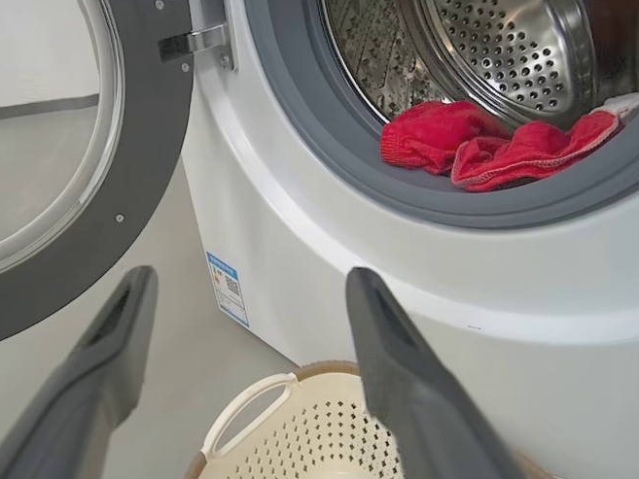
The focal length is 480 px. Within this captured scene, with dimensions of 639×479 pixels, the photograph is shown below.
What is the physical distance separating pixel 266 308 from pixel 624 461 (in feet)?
1.173

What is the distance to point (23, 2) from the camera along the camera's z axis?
30.5 cm

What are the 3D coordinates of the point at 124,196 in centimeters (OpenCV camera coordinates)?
(-18.4, -3.9, 42.0)

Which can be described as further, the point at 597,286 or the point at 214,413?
the point at 214,413

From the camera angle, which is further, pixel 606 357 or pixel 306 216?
pixel 306 216

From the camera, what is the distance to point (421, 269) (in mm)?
408

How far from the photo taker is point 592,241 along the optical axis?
30.9 cm

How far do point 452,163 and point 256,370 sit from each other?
0.371 m

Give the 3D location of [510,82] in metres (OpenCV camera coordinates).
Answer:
(0.238, -0.202, 0.640)

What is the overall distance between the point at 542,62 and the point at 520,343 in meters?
0.405

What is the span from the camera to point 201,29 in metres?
0.406

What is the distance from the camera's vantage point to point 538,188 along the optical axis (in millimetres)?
316

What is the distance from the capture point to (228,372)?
622 millimetres

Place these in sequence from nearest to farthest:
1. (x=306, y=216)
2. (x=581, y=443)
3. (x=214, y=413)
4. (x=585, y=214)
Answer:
(x=585, y=214) → (x=581, y=443) → (x=306, y=216) → (x=214, y=413)

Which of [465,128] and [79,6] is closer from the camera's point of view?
[79,6]

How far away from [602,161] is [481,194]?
0.081m

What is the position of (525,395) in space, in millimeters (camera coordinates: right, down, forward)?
(143, 111, 376)

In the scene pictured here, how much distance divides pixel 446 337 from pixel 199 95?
323mm

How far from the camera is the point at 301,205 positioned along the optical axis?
465mm

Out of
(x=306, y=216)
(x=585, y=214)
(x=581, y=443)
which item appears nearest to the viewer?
(x=585, y=214)

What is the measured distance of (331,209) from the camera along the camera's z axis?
444 millimetres

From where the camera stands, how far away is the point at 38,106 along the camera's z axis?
1.133ft

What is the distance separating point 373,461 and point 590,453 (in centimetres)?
19.5
